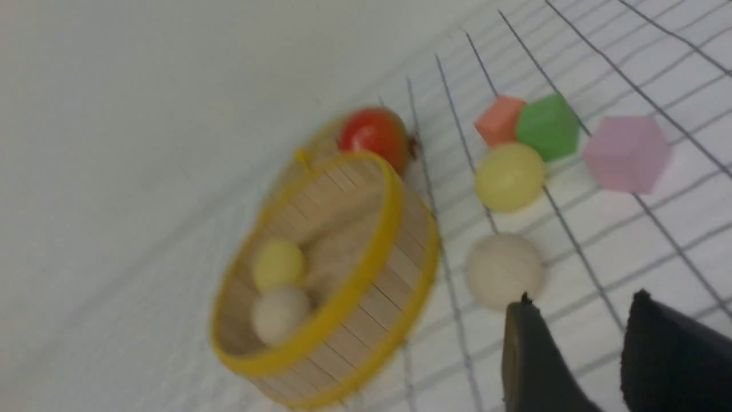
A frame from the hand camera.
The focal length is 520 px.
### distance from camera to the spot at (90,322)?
Maybe 41 inches.

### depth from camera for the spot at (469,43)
I'd say 25 inches.

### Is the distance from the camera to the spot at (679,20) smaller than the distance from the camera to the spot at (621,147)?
No.

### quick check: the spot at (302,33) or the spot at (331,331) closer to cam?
The spot at (331,331) is closer to the camera.

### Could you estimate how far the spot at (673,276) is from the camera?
The camera is 11 inches from the spot at (673,276).

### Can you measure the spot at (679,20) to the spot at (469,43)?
They're about 11 inches apart.

